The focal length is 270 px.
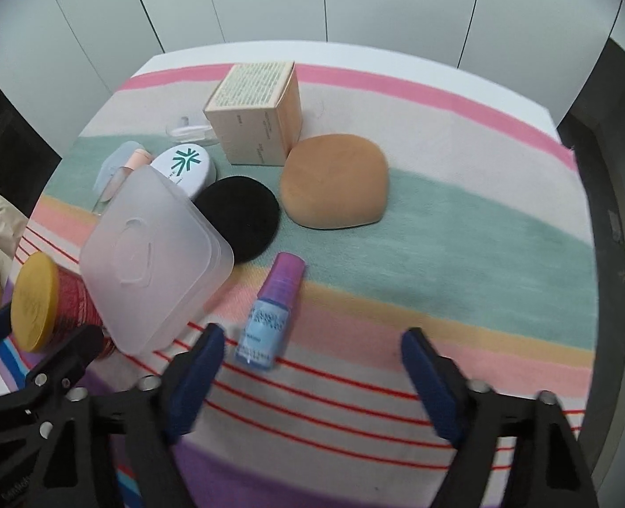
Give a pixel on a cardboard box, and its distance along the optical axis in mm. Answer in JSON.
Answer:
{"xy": [256, 115], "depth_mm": 126}

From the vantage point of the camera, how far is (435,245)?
0.461ft

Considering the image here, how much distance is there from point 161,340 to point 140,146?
6.20 inches

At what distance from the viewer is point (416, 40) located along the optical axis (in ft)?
2.06

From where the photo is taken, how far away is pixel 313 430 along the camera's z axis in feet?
0.37

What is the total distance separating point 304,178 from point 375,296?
0.07 meters

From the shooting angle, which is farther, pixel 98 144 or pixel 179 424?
pixel 98 144

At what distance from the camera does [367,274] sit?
13.8cm

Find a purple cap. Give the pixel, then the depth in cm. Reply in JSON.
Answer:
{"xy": [282, 277], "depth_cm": 12.6}

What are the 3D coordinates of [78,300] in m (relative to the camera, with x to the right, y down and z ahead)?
(-0.126, 0.025, 0.105)

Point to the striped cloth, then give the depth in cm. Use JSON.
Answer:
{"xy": [442, 252], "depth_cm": 13.9}

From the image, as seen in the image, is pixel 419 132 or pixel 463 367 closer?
pixel 463 367

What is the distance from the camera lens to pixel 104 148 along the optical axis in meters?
0.20

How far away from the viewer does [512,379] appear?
109 millimetres

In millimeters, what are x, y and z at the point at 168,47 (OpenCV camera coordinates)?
(-723, -1044, 928)

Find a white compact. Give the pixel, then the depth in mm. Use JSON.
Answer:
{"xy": [183, 168], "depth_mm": 155}

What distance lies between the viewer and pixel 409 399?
11.3 cm

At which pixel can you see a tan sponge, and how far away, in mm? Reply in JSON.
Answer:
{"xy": [334, 181], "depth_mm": 143}

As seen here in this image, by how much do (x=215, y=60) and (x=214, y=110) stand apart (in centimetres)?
18.8

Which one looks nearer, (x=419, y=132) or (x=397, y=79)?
(x=419, y=132)

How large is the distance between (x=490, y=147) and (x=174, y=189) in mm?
215

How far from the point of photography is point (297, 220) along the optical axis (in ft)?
0.48
